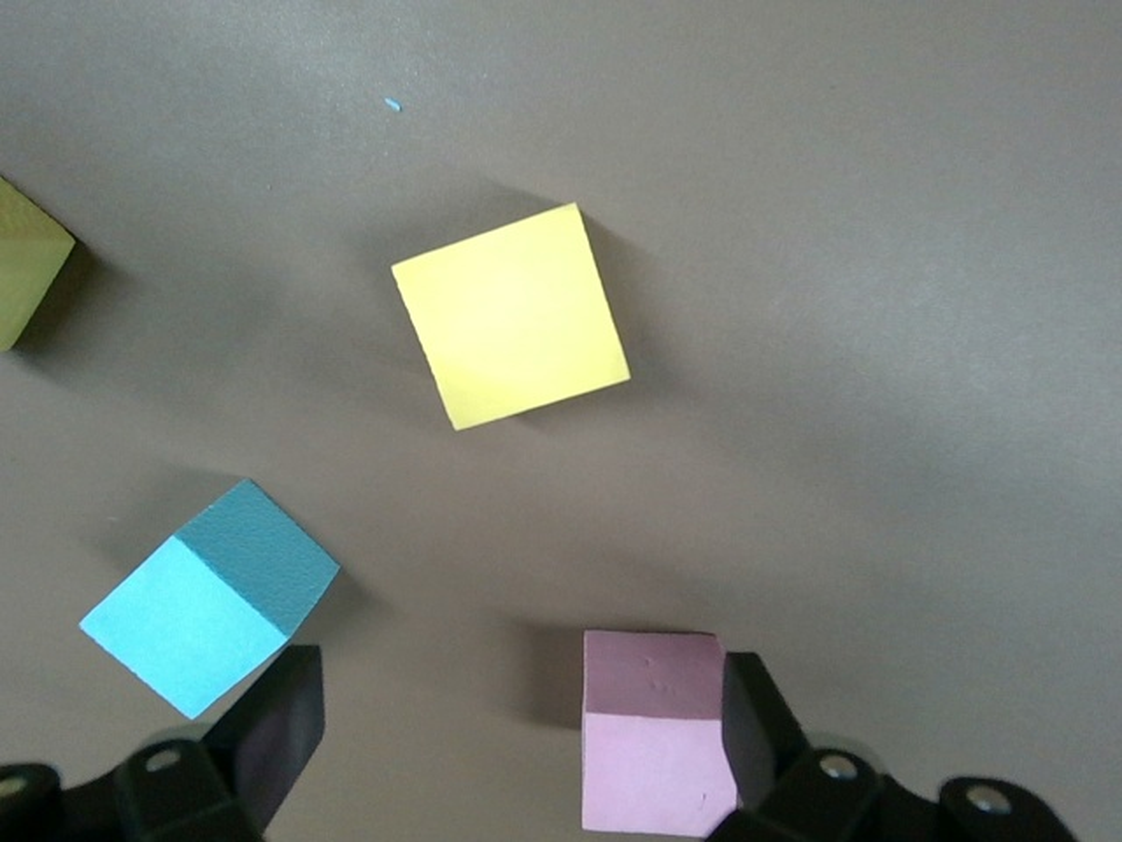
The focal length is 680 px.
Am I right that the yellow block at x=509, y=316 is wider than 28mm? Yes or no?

yes

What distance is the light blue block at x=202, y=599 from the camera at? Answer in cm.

about 26.0cm

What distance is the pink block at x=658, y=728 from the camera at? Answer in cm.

about 26.9cm

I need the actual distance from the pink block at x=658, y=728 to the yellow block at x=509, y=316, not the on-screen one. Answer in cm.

about 17.2cm

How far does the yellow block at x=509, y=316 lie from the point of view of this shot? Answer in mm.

about 224mm

